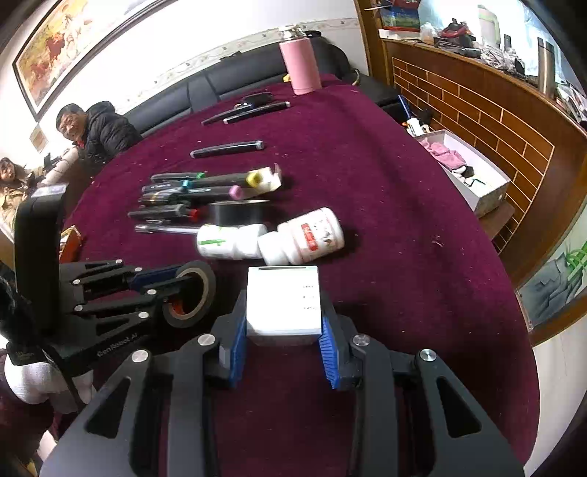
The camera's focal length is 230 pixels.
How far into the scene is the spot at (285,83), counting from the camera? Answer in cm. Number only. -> 53.3
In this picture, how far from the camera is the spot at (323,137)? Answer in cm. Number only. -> 29.1
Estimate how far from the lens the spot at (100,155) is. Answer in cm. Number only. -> 78.8
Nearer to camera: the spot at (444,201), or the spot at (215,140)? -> spot at (444,201)
